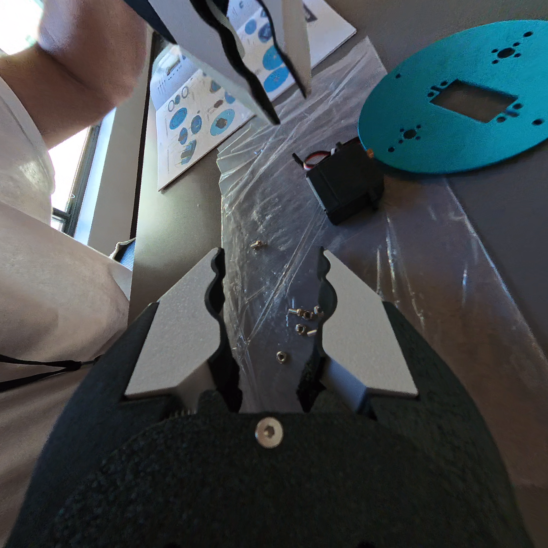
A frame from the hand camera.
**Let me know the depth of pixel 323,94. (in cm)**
Depth: 21.9 cm.

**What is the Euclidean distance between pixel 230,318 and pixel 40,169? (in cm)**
Roughly 33.9 cm.

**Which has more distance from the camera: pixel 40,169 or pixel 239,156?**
It would be pixel 40,169.

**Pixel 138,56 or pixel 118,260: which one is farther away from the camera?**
Pixel 118,260 is further away.

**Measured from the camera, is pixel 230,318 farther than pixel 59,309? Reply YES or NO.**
NO

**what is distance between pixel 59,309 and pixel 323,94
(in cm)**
Straight line: 38.7 cm.

